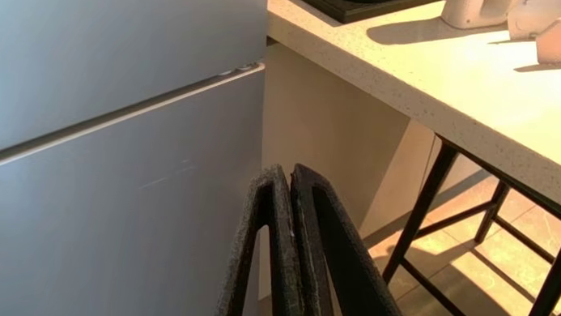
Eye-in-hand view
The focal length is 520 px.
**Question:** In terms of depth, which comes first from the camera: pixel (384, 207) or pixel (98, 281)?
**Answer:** pixel (98, 281)

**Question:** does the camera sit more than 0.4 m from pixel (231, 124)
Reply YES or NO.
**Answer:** YES

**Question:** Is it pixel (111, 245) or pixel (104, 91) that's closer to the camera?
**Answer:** pixel (104, 91)

